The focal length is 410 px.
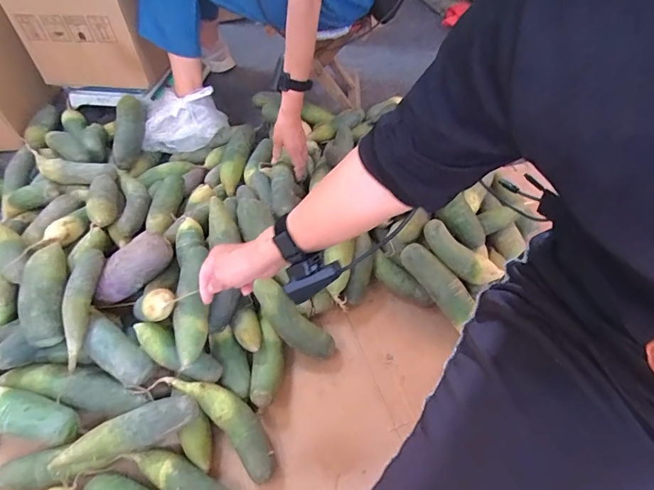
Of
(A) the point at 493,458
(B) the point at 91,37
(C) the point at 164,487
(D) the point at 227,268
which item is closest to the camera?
(A) the point at 493,458

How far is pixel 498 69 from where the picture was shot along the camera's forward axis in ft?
0.714

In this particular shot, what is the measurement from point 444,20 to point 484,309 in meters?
1.628

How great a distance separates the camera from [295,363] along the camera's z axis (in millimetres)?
779

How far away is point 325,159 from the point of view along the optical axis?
1.007 m

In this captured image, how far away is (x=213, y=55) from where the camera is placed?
146.3 centimetres

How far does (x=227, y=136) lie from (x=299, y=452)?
0.840 m

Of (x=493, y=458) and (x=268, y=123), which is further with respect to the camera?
(x=268, y=123)

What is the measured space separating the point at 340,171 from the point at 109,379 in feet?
1.815

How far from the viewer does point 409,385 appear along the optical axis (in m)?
0.761

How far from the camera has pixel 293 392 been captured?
74.6 cm

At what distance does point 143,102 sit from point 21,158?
1.135ft

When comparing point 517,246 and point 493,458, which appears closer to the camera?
point 493,458

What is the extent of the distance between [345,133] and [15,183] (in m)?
0.873

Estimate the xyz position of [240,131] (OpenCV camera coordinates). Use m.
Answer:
(-0.239, -0.316, 1.139)

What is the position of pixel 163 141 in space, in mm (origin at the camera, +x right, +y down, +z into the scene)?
(-450, -284, 1131)

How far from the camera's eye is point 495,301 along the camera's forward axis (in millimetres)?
394

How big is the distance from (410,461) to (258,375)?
45.7cm

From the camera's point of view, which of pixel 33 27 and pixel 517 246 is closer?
pixel 517 246

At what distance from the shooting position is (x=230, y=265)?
515mm

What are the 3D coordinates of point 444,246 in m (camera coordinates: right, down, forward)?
(0.239, 0.004, 0.836)

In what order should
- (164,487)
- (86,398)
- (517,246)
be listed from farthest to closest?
(517,246) → (86,398) → (164,487)

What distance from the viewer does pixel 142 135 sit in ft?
3.624
